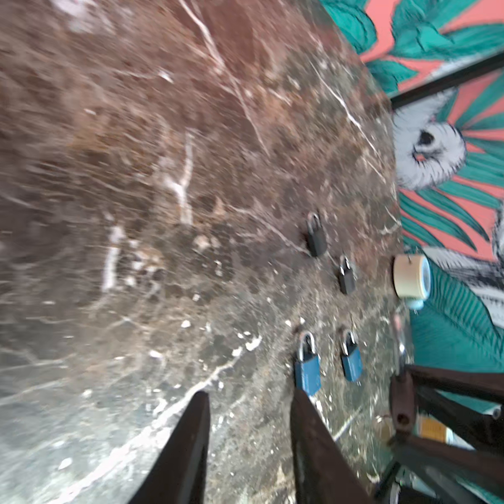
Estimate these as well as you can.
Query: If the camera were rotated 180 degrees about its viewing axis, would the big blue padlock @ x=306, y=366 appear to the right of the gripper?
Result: no
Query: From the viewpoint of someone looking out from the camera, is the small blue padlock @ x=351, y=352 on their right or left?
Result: right
